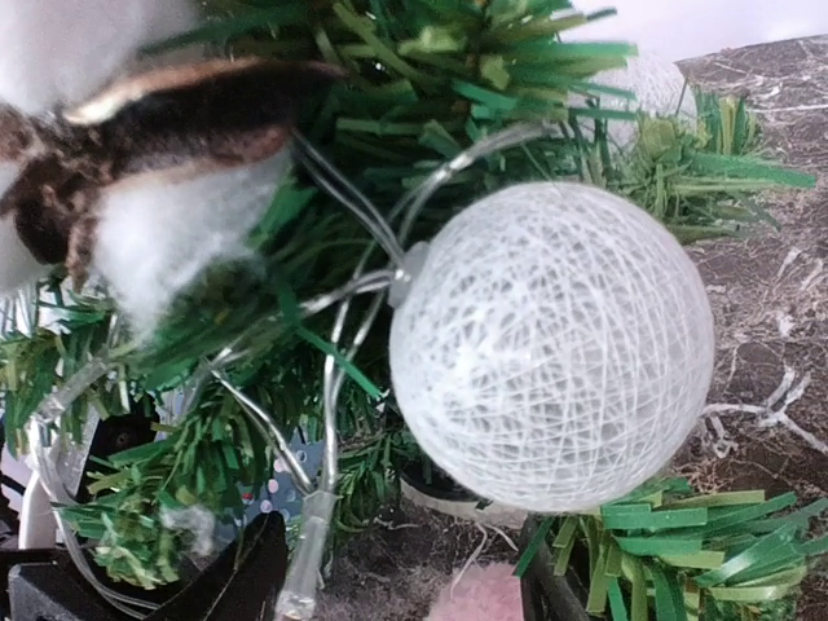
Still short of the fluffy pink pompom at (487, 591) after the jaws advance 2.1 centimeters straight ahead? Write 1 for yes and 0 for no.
1

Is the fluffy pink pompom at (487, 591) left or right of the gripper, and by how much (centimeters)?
Best guess: 4.0 centimeters right.

